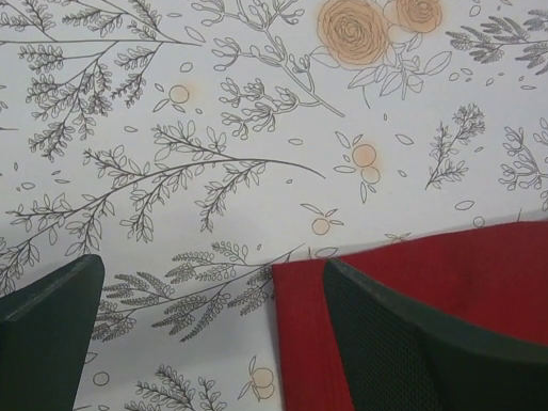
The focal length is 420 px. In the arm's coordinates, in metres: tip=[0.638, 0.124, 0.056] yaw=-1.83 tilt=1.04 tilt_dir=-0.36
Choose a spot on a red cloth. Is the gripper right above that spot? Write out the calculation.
Red cloth: pixel (495, 278)
Where the gripper would land: (196, 268)
Offset right in the picture ≈ 0.149 m
Offset up in the picture ≈ -0.003 m
Picture right, in the arm's axes = (cos(yaw), sin(yaw)) = (cos(-1.83), sin(-1.83)) = (-0.256, -0.967)
Picture up, in the arm's axes = (-sin(yaw), cos(yaw)) = (0.967, -0.256)
Move = offset right × picture right + offset up × picture up = 0.149 × (-0.256, -0.967) + (-0.003) × (0.967, -0.256) = (-0.041, -0.143) m
Target = tip + move = (0.638, 0.124) + (-0.041, -0.143) = (0.597, -0.019) m
Distance to move = √((-0.041)² + (-0.143)²) = 0.149 m
Lined up (within 0.02 m)? 0.149 ≥ 0.02, so no
